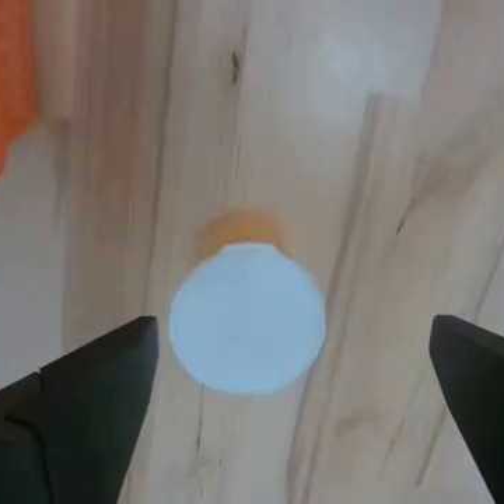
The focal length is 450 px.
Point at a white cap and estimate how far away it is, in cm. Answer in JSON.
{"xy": [248, 305], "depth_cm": 12.7}
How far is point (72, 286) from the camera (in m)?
0.191
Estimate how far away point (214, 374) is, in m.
0.131
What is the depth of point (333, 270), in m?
0.197
